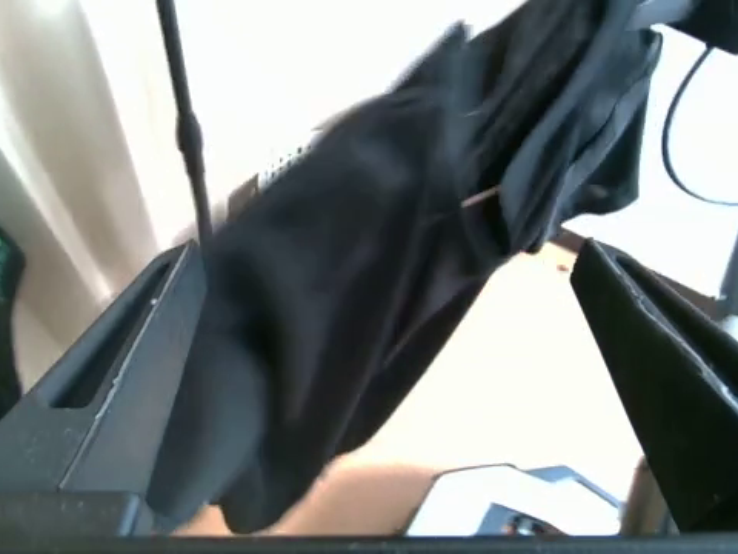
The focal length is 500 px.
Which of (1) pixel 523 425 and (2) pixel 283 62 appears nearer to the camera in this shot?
(2) pixel 283 62

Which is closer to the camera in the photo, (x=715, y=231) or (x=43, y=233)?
(x=43, y=233)

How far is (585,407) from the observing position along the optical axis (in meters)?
1.45

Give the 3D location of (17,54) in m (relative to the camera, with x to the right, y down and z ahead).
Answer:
(-0.453, -0.287, 0.626)

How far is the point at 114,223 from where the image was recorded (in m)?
0.94

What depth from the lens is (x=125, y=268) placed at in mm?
1049

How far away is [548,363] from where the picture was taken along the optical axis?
4.966 feet

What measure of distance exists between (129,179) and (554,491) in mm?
1035

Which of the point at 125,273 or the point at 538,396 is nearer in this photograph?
the point at 125,273

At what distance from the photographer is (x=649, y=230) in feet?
5.25

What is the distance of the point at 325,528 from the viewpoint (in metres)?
1.16

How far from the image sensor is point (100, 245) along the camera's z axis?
958 mm

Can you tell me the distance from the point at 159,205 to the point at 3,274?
373 mm

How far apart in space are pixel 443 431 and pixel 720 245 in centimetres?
102.5

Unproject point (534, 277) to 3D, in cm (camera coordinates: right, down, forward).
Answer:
(55.5, 0.3, 170.0)

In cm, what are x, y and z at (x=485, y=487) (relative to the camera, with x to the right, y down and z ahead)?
(23.8, 43.2, 102.9)

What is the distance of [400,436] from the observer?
52.14 inches

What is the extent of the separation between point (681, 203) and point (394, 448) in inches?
43.33

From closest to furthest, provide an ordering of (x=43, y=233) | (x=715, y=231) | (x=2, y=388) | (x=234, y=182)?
(x=2, y=388) < (x=43, y=233) < (x=234, y=182) < (x=715, y=231)

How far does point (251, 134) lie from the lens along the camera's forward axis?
120.8 centimetres

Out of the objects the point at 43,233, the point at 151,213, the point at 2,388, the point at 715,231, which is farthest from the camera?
the point at 715,231

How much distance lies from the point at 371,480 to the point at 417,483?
117 mm

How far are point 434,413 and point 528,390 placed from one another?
0.968 feet
